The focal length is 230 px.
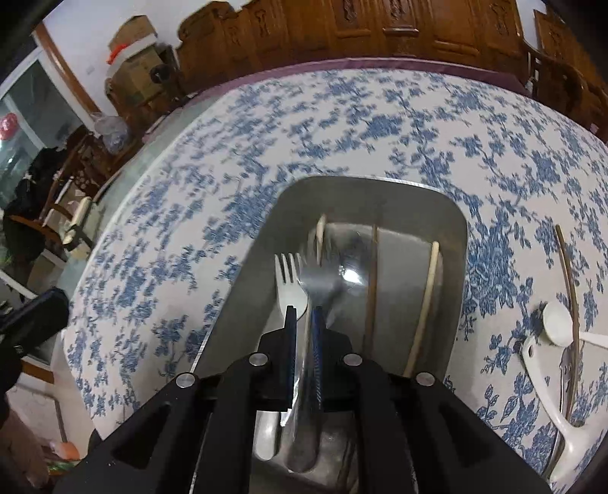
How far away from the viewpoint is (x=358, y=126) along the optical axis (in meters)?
0.27

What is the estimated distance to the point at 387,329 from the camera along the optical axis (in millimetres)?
143

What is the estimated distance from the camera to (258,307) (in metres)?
0.16

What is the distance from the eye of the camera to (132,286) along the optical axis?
249 millimetres

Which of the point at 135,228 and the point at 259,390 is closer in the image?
the point at 259,390

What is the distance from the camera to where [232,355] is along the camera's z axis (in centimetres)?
14.1

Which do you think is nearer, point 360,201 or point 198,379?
point 198,379

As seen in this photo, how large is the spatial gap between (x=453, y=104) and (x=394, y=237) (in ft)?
0.92

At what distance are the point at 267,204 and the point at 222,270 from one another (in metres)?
0.08

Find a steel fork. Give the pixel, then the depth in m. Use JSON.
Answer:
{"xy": [317, 277], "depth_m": 0.163}

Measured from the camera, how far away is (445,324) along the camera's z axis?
11.2 centimetres

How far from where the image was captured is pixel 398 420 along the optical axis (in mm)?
49

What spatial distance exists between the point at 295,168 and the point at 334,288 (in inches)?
6.08

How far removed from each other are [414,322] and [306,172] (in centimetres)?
18.4

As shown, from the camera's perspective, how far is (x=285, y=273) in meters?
0.16

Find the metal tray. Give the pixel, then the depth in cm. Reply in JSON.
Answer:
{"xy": [251, 274], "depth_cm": 14.5}

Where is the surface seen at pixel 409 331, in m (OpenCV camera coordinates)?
(0.071, 0.049, 0.137)

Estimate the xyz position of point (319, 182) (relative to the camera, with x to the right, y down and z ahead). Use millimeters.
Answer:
(11, -52, 159)
